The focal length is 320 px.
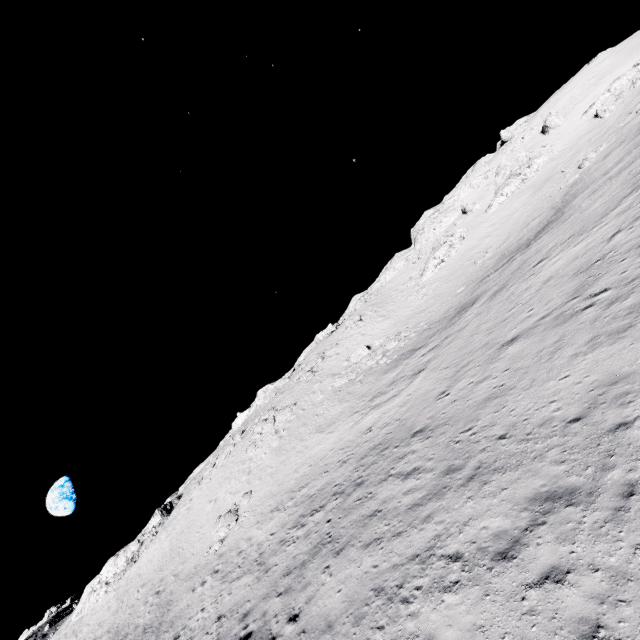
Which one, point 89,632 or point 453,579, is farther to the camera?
point 89,632

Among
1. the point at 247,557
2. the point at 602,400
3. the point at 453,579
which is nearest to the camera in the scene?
the point at 453,579

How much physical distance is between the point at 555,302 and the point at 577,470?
10981mm

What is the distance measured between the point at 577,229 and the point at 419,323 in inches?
674

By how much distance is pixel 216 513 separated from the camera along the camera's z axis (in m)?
30.6

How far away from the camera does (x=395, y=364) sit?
30.4 m

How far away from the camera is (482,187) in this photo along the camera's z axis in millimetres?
61375

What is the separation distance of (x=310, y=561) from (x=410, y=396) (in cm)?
1092

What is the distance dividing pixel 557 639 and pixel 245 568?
18.0 meters

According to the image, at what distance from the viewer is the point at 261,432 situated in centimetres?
3928

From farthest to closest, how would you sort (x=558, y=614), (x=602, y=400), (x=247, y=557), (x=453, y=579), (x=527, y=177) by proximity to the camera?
(x=527, y=177) > (x=247, y=557) > (x=602, y=400) > (x=453, y=579) > (x=558, y=614)

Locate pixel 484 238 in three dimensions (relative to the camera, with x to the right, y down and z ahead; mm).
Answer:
(23390, -11588, 45500)

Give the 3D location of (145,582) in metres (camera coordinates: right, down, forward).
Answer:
(-16.15, 24.29, 29.61)

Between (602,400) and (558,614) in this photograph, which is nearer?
(558,614)

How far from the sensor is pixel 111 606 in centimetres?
3134

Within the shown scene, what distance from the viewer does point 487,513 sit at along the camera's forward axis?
8.55m

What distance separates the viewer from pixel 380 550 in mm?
10445

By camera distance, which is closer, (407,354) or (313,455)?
(313,455)

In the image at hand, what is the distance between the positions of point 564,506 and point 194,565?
1101 inches

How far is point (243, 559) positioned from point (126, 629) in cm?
1345

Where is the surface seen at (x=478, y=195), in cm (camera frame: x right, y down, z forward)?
(2989, -2348, 6034)

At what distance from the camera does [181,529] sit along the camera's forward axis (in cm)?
3400

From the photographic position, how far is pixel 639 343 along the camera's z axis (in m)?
9.83
